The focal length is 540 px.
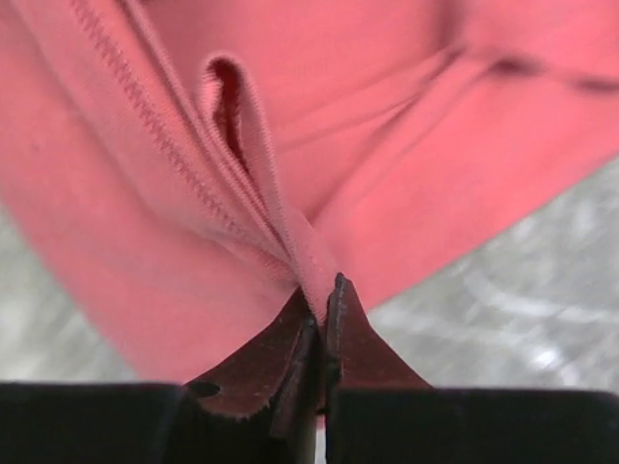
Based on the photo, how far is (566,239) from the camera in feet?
0.886

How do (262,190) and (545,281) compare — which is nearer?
(262,190)

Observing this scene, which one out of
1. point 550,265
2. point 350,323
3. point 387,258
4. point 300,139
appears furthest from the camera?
point 550,265

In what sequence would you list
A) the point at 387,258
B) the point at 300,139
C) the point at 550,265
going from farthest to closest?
the point at 550,265 > the point at 387,258 > the point at 300,139

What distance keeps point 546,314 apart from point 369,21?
0.579ft

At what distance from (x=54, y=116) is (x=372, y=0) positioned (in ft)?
0.441

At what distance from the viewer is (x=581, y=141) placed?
0.836 feet

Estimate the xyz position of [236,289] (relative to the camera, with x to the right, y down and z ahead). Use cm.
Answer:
(-3.2, 2.5, 23.8)

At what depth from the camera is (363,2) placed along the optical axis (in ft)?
0.735

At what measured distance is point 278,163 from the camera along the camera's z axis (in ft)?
0.751

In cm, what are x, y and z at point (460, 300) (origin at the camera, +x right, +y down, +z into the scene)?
(7.7, 3.5, 26.8)

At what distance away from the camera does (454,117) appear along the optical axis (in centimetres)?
23.6

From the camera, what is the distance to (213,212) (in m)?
0.143

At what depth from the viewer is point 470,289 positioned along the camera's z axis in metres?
0.268

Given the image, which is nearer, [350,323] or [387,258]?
[350,323]

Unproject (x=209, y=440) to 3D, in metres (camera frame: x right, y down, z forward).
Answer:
(-0.008, 0.016, 0.042)

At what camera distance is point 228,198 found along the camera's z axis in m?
0.138

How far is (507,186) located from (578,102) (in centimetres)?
5.5

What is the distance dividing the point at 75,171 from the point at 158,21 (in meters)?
0.068

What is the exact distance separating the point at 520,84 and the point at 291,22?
4.31 inches

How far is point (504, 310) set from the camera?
27.3 centimetres

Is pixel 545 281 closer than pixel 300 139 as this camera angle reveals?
No

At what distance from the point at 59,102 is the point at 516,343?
242mm
